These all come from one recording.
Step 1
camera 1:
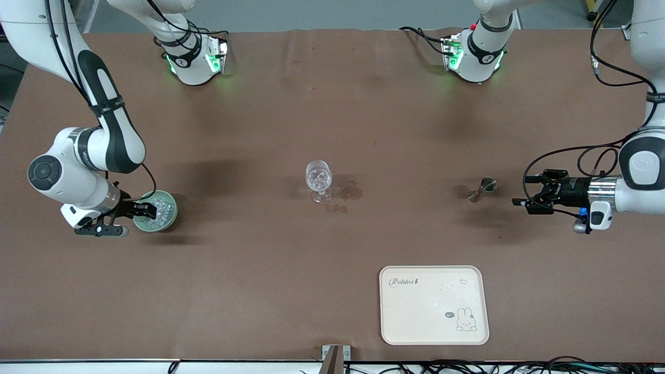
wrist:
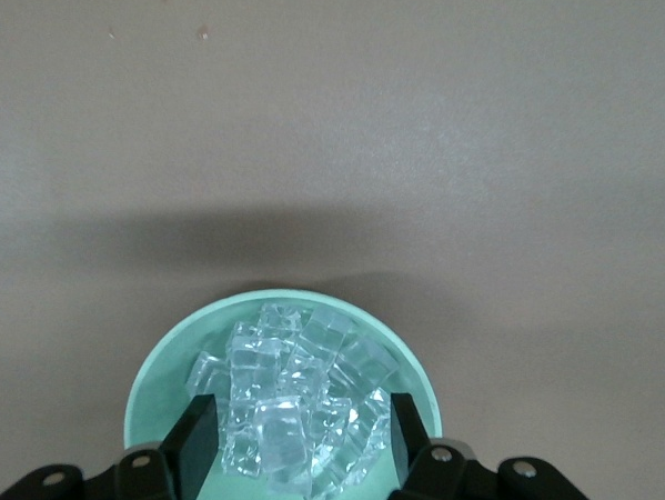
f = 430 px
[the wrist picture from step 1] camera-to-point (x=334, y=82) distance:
21.3 centimeters
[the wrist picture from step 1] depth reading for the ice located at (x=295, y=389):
20.8 centimeters
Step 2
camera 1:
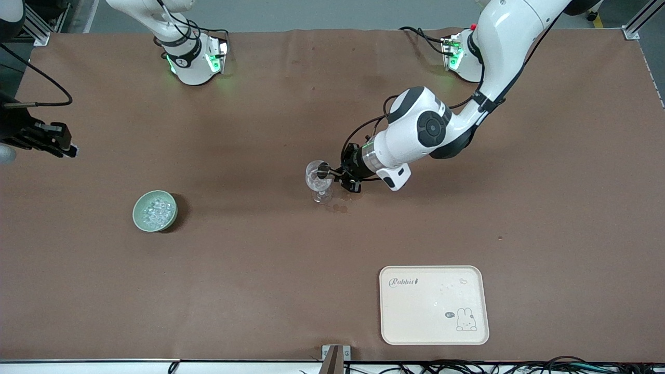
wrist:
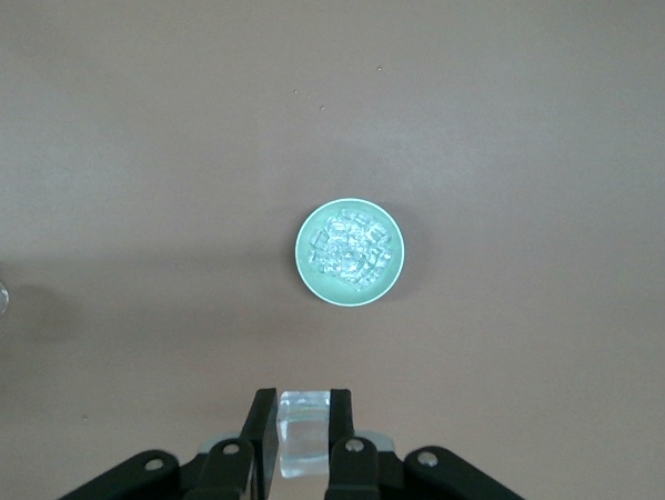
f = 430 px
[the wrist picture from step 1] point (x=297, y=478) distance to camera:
21.4 centimeters
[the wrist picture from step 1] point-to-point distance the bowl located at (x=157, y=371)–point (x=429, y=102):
18.0 centimeters
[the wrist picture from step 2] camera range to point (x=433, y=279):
58.5 centimeters
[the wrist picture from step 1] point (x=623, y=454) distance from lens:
23.8 centimeters
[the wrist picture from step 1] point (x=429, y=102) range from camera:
21.5 centimeters
